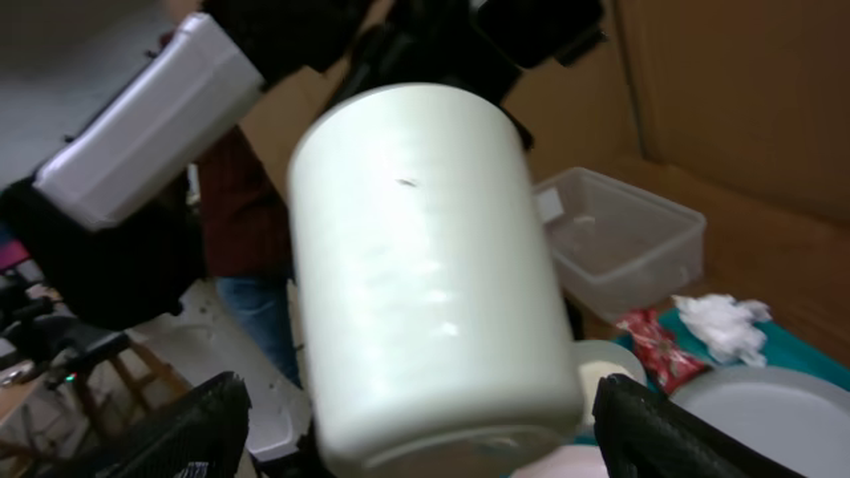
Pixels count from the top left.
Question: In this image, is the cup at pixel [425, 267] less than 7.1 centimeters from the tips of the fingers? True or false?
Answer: True

